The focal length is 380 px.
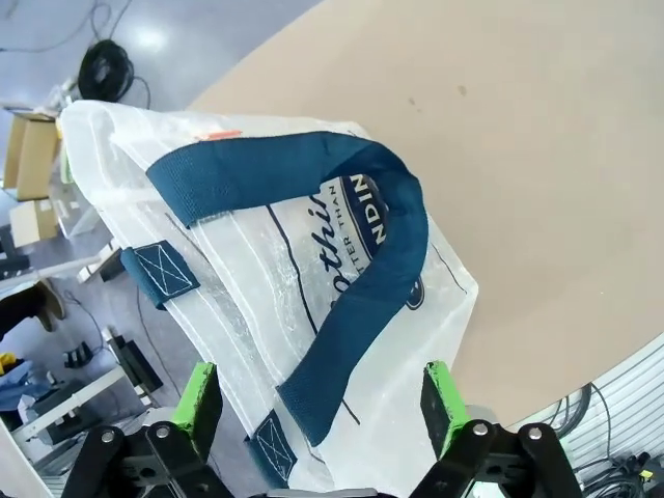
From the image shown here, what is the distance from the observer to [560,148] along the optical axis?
1.175 ft

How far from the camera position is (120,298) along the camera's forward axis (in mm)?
1698

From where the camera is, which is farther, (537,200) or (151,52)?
(151,52)

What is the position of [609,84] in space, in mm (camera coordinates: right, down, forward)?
(326, -199, 322)

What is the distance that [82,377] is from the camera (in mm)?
1960

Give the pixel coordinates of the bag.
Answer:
[260, 301]

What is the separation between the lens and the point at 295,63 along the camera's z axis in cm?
41.6

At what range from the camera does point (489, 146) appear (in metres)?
0.381

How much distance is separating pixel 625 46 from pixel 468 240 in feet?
1.078

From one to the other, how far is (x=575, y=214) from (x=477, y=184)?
124mm

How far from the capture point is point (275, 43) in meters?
0.415

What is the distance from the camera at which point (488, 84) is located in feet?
1.199

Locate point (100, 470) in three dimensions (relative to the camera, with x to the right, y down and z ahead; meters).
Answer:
(-0.058, 0.055, 0.071)

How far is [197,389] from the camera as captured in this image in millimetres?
113

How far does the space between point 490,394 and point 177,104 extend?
4.845 feet

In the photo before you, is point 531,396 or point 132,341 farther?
point 132,341

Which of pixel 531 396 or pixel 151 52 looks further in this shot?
pixel 151 52

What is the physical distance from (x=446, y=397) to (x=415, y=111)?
0.356 meters
